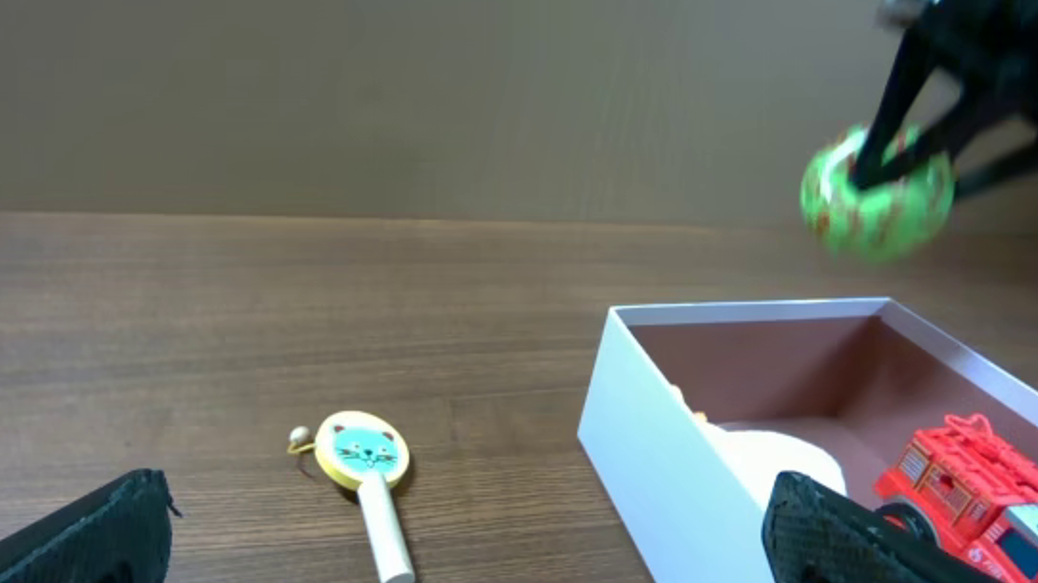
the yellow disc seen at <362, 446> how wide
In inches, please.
2.0 in.
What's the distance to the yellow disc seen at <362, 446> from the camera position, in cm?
32.4 cm.
